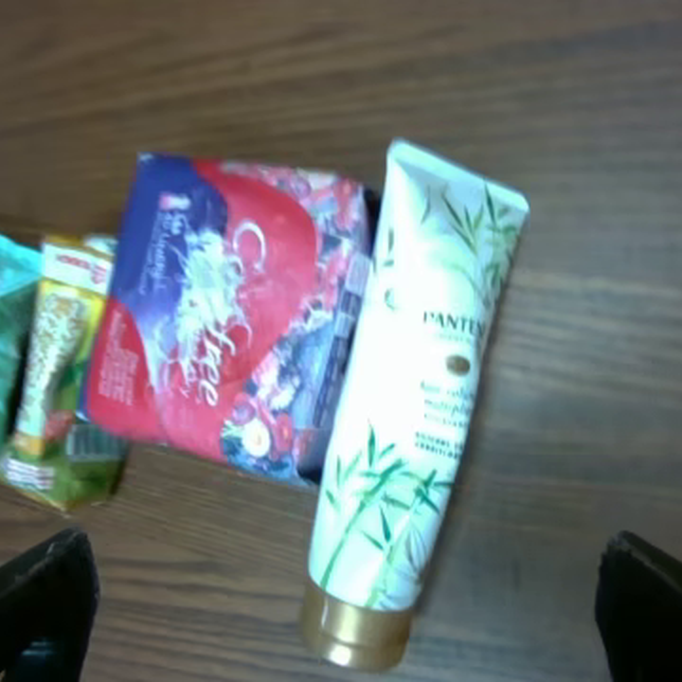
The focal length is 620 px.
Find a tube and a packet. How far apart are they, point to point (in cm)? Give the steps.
Tube: at (451, 220), depth ≈ 25.1 cm
Packet: at (220, 357), depth ≈ 25.6 cm
Difference across the image ≈ 11.0 cm
Depth difference = 25.6 - 25.1 = 0.5 cm
Total distance = √(difference across the image² + depth difference²) = √(11.0² + 0.5²) = 11.0 cm
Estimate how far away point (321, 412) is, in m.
0.252
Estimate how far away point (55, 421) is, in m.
0.296
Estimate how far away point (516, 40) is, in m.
0.292
